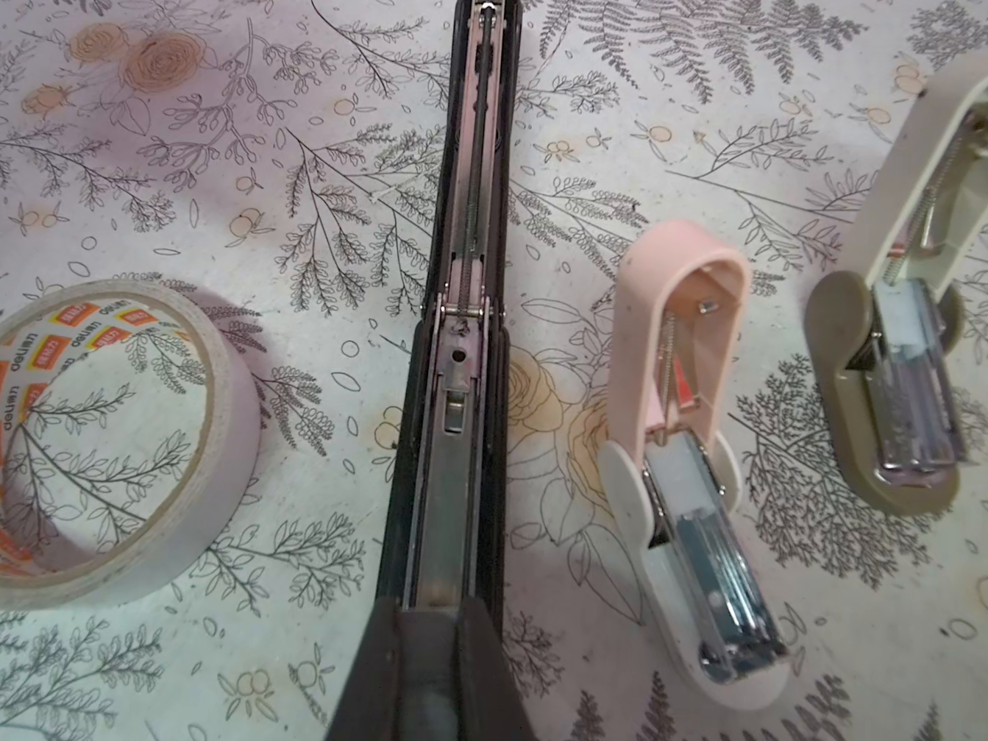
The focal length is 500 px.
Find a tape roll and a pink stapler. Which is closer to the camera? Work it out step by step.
Tape roll: at (84, 452), depth ≈ 16.3 cm
Pink stapler: at (668, 464), depth ≈ 12.9 cm
Depths: 12.9 < 16.3
Closer to the camera: pink stapler
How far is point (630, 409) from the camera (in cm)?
12.0
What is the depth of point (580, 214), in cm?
19.0
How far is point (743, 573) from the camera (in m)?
0.122
